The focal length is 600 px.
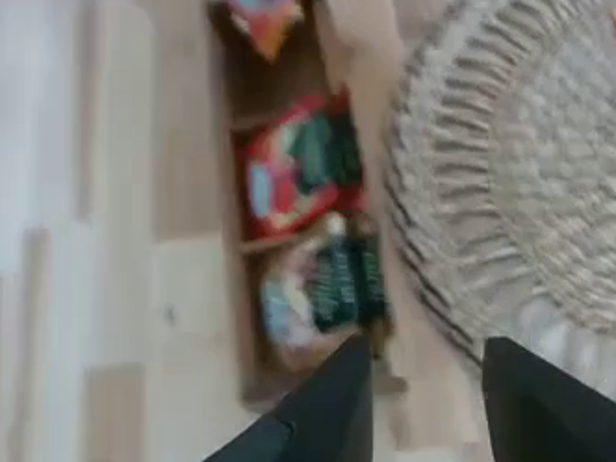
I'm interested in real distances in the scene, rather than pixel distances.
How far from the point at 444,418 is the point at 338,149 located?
151 millimetres

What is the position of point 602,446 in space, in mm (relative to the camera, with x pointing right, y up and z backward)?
(33, -24, -63)

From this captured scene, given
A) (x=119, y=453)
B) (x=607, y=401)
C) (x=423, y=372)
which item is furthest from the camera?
(x=119, y=453)

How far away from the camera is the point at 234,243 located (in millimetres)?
325

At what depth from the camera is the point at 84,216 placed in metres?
0.411

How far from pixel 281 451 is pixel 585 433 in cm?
3.5

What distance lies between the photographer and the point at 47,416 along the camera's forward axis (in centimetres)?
36.3

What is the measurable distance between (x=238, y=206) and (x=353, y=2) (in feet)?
0.625

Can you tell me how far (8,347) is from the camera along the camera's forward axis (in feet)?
1.270

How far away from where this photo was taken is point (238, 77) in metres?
0.390

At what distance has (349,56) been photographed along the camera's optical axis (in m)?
0.414

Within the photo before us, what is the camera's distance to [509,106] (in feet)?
1.207

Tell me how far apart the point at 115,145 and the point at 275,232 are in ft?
0.538

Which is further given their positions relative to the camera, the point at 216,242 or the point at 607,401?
the point at 216,242

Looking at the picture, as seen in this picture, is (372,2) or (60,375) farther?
(372,2)

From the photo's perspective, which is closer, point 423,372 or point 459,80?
point 423,372

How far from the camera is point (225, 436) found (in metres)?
0.334

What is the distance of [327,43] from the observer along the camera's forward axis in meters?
0.363

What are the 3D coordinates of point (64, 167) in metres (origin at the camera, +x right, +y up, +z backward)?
(-0.164, 0.042, -0.430)

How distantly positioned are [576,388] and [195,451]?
0.292m

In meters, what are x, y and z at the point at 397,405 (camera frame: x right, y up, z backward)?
(0.049, -0.094, -0.316)

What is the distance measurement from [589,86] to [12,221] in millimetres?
385

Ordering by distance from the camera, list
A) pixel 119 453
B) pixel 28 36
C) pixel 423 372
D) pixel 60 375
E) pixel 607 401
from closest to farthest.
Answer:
pixel 607 401 < pixel 423 372 < pixel 119 453 < pixel 60 375 < pixel 28 36
